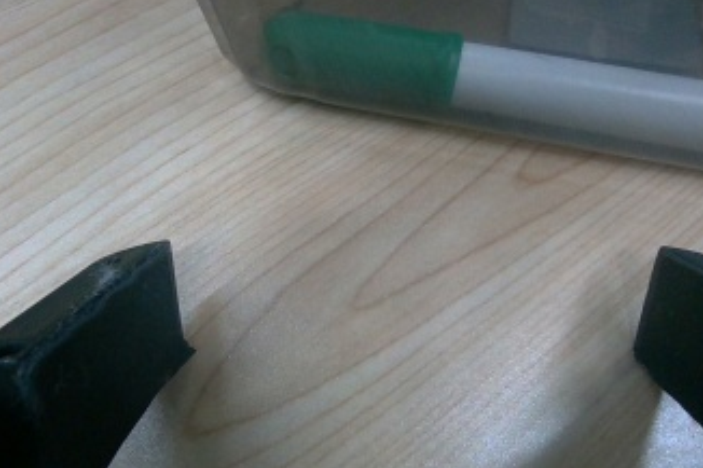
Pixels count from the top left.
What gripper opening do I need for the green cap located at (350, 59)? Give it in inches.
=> Something like 0.7 in.
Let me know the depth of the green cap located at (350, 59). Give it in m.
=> Maybe 0.103 m.
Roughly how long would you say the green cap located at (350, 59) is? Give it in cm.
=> around 4.2 cm
